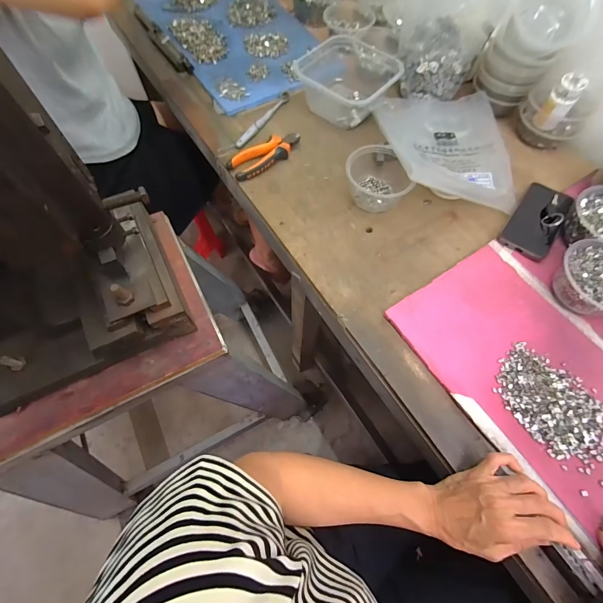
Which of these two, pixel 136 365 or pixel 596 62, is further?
pixel 596 62

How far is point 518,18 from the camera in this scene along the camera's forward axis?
55.3 cm

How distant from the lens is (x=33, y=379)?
438mm

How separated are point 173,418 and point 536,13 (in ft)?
4.254

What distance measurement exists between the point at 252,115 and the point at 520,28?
498 millimetres

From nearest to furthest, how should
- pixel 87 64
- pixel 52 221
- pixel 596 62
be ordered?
pixel 52 221
pixel 596 62
pixel 87 64

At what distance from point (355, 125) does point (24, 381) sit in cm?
69.1

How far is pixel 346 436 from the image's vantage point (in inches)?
41.42

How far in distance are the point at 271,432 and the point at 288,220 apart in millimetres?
767

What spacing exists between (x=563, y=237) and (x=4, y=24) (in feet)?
3.020

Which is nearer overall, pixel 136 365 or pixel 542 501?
pixel 542 501

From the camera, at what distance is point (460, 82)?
2.080ft

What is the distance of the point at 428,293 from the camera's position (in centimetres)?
48.9

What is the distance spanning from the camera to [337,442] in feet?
3.423

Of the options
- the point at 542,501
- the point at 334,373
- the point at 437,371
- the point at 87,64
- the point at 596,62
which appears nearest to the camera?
the point at 542,501

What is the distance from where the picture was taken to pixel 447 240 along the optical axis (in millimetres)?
537

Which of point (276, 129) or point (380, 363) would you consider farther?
point (276, 129)

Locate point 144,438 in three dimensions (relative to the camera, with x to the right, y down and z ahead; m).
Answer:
(-0.505, 0.443, 1.040)

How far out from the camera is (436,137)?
23.28 inches

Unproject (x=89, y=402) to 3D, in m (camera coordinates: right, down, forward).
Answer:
(-0.300, 0.143, 0.455)

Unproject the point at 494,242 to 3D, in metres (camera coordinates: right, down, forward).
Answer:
(0.317, -0.097, 0.530)

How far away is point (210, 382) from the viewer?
582 mm

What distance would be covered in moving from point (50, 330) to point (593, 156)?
938 millimetres
